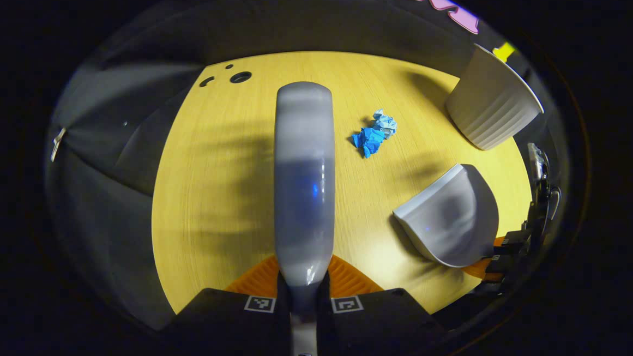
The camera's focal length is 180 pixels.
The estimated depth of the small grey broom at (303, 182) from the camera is 10 centimeters.
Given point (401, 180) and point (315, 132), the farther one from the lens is point (401, 180).
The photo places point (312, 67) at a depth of 35 centimeters.
